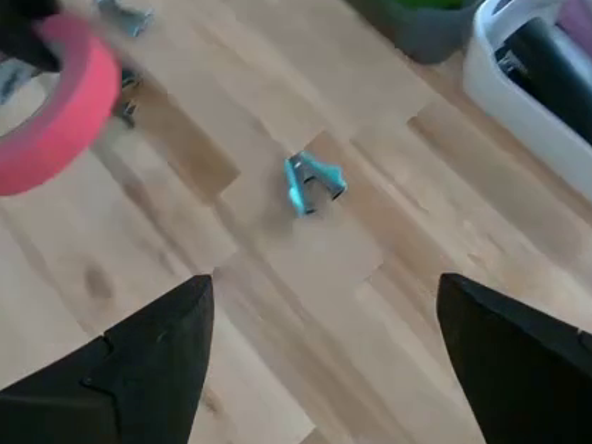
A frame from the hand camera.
Operator: Tell me by how much pixel column 589, row 227 is farther from the camera than pixel column 579, row 348. [centimetres] Answer in JSON.
Robot: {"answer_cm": 30}
Operator: Tell me by how much pixel column 7, row 163 is farther from the camera than pixel column 121, row 429. [centimetres] Answer in JSON.
Robot: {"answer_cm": 19}
Operator: Distance of pixel column 91, row 324 from the lens? [centimetres] Answer in JSON.
Robot: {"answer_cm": 38}
Operator: If I'm looking through this camera, how far away is pixel column 474, row 183? [centimetres] Answer in JSON.
Robot: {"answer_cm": 39}
Operator: Report the depth value at pixel column 307, row 139. [centimetres] Answer in JSON.
Robot: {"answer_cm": 41}
